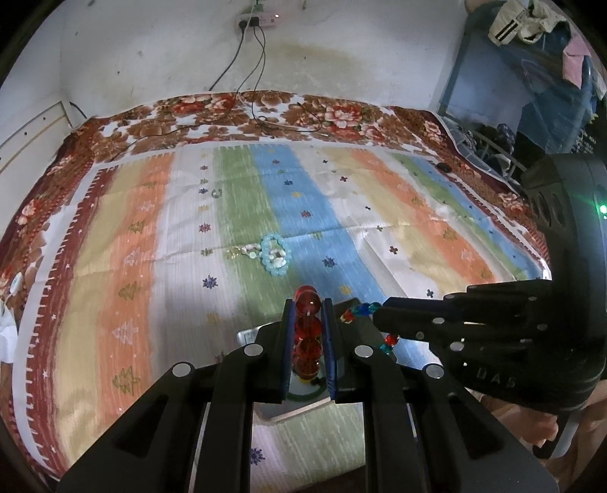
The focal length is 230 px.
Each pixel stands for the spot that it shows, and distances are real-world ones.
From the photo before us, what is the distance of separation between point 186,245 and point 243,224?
110 mm

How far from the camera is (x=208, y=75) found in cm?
74.7

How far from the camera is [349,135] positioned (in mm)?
851

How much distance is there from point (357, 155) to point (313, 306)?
714 mm

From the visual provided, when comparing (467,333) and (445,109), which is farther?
(445,109)

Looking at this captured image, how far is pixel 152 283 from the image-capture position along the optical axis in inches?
11.24

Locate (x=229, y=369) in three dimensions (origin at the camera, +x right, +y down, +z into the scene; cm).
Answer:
(-2.6, 3.9, 6.7)

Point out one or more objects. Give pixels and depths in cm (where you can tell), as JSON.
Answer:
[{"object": "striped cloth", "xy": [379, 212], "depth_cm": 49.9}, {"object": "red bead bracelet", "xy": [308, 333]}, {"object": "pale blue bead bracelet", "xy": [275, 255]}, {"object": "floral blanket", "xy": [342, 113], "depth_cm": 89.3}]

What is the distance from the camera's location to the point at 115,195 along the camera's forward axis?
396mm

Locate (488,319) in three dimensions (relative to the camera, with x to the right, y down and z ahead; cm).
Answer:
(12.1, 4.6, 11.6)

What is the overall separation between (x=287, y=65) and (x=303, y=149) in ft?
1.859

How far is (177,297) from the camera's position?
281 millimetres

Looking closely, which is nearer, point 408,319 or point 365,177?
point 408,319

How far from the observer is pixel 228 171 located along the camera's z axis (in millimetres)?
520

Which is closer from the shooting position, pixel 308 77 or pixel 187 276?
pixel 187 276

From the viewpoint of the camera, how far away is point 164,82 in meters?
0.686

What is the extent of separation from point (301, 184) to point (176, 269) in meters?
0.329

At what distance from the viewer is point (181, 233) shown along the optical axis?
36.2 centimetres
